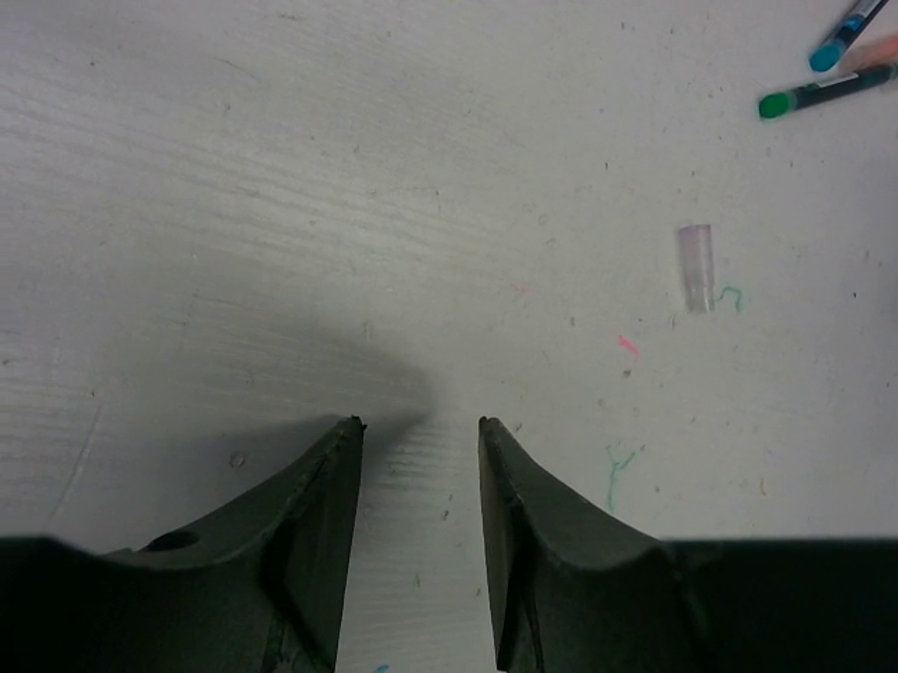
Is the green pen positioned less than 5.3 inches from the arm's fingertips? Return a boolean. false
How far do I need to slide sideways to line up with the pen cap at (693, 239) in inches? right 3.9 inches
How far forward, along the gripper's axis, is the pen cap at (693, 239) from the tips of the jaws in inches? 3.5 inches
